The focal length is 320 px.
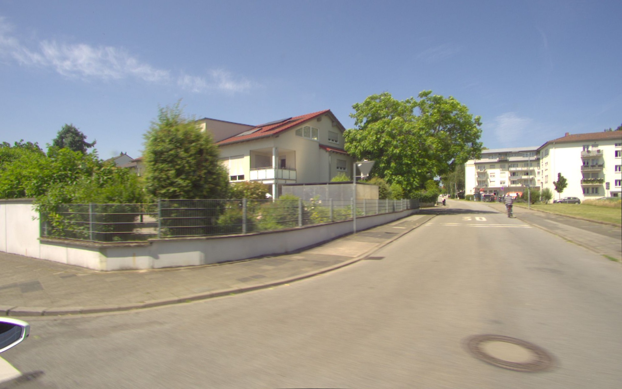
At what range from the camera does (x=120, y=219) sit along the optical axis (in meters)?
7.53

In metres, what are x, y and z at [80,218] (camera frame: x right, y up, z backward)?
(-5.76, -0.45, -7.94)

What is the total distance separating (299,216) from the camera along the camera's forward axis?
11.8 m

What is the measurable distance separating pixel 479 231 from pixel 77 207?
14916 millimetres

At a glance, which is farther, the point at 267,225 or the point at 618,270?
the point at 267,225

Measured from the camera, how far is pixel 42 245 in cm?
835

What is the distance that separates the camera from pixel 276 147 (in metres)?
26.4

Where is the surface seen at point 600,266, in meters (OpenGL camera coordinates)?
(6.74, -1.48, -7.43)

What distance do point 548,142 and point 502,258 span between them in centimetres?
7644

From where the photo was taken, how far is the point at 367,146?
2969 centimetres

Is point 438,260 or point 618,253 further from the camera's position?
point 618,253

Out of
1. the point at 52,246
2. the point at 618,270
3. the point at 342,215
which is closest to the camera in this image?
the point at 618,270

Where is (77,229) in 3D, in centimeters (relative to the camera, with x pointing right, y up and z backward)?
(-562, -66, -764)

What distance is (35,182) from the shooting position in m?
8.44

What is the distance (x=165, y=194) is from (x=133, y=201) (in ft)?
2.99

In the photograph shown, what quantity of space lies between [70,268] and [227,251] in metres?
3.46

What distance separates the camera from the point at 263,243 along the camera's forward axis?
8.48m

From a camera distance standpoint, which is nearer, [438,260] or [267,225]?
[438,260]

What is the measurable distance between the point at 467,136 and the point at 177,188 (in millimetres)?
28247

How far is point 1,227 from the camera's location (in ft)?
32.3

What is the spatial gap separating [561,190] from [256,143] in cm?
6553

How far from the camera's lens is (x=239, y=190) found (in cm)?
1181

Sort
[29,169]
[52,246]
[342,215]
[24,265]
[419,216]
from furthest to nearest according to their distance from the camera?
[419,216], [342,215], [29,169], [52,246], [24,265]
